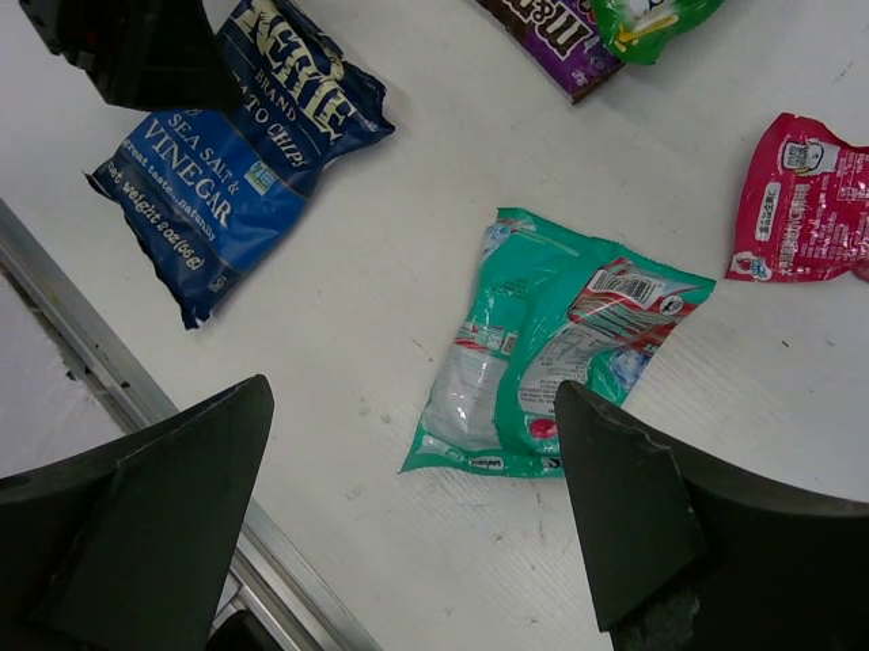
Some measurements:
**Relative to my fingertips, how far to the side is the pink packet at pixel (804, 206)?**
0.203m to the right

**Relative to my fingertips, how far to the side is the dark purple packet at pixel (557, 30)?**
0.078m to the right

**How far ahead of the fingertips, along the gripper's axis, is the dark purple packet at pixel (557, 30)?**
0.259m

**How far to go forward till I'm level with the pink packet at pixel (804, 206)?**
0.150m

